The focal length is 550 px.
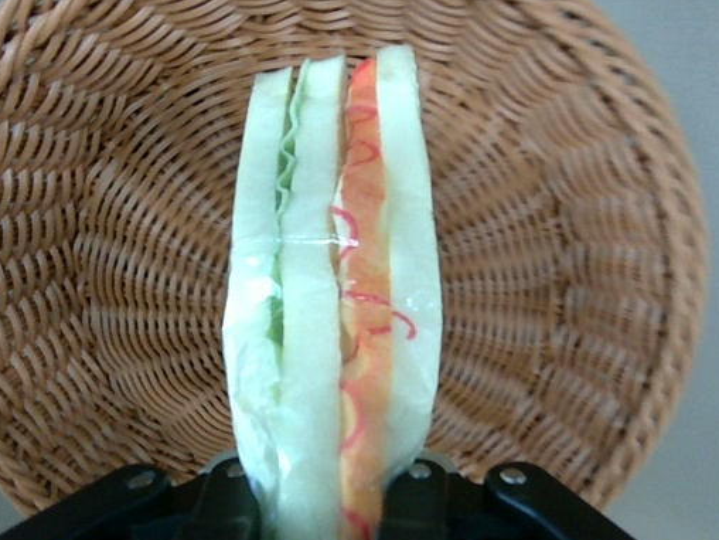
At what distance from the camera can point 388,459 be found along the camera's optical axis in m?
0.112

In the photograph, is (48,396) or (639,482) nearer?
(48,396)

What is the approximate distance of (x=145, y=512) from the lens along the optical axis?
0.362ft

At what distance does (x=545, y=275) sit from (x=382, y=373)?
150 millimetres

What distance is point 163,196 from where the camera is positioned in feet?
0.759

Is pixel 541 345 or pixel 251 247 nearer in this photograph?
pixel 251 247

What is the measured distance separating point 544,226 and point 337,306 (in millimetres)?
147

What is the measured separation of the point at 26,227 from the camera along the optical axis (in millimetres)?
221

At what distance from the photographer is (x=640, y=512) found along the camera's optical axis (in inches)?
11.68

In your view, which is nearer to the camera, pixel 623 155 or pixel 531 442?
pixel 623 155

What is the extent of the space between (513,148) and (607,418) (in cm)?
12.1

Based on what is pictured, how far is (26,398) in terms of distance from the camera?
23.5 centimetres

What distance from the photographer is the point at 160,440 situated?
27.4 centimetres

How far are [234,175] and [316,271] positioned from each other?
0.394ft

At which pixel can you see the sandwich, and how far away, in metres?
(333, 328), 0.117 metres

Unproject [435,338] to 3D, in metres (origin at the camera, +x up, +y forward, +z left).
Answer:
(-0.015, 0.121, -0.017)

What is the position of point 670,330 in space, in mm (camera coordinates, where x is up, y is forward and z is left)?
(-23, 204, -118)

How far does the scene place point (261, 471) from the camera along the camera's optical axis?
11.1 cm
